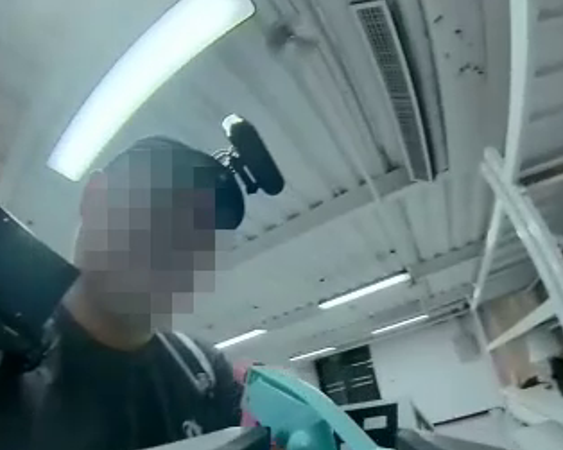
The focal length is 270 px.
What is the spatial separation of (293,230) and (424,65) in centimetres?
167.2

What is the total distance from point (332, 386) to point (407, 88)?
18.091ft

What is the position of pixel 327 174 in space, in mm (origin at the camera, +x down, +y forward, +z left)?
(-416, 2237, -363)

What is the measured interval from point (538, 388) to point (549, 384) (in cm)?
17.1

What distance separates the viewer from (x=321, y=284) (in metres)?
3.882

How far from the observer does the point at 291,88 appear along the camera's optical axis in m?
1.639

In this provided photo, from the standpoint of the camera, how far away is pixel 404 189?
211.4 cm

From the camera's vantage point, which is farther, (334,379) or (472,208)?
(334,379)

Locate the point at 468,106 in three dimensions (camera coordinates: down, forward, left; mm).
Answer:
(-751, 1364, -1036)

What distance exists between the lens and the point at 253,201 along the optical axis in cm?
238.6

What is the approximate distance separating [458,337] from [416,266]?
2.713 meters

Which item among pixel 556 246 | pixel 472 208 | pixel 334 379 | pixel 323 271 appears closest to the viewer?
pixel 556 246

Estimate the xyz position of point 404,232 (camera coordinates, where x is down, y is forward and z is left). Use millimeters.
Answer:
(39, 3025, -1439)

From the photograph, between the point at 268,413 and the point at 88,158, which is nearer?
the point at 268,413

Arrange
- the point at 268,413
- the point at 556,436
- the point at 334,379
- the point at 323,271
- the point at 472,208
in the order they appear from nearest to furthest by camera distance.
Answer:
the point at 268,413, the point at 556,436, the point at 472,208, the point at 323,271, the point at 334,379

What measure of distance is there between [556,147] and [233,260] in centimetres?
266.7

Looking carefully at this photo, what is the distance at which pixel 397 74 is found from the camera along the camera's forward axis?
129.2 centimetres

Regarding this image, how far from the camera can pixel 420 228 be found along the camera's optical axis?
9.931 ft

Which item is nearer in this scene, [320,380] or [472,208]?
[472,208]

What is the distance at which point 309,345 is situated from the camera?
515.8 centimetres

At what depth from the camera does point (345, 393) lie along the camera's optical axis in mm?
4815

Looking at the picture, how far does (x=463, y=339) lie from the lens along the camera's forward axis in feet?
15.416

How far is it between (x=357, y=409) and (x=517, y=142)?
852 millimetres
